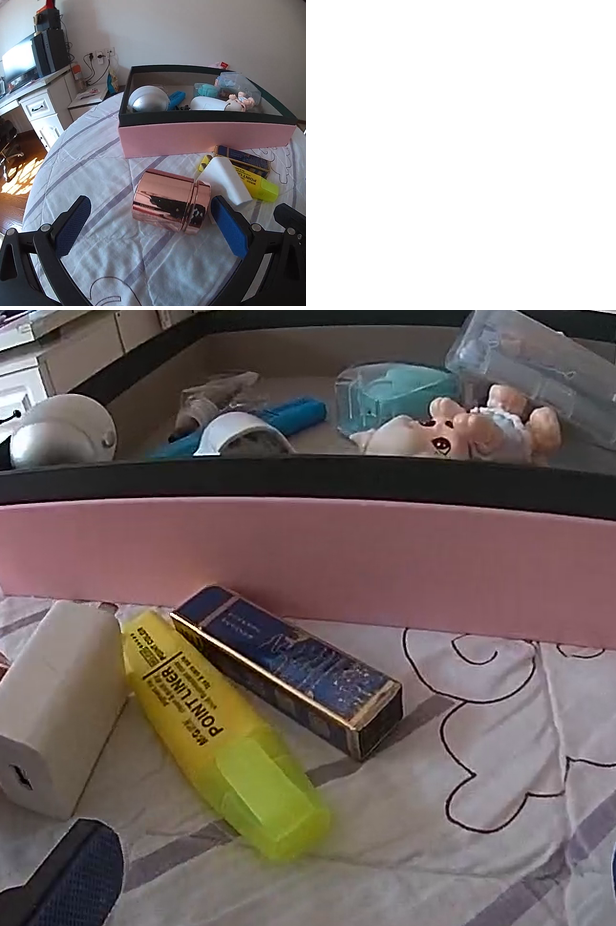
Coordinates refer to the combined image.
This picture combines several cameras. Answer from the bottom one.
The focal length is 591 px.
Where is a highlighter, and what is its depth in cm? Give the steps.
Pixel: (222, 734)
Edges: (180, 771), (252, 707)
Span in pixels = √((252 − 180)² + (771 − 707)²) = 96 px
Real span ≈ 2.6 cm
Distance = focal length × real span / span in pixels = 591 × 2.6 / 96 = 16.0 cm
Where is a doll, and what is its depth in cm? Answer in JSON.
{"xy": [456, 428], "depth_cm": 20.2}
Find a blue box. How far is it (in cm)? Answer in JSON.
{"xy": [289, 671], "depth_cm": 16.3}
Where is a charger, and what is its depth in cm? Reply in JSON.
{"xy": [55, 706], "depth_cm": 14.0}
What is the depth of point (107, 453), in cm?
21.0
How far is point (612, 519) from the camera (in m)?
0.146
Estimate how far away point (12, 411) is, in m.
0.917
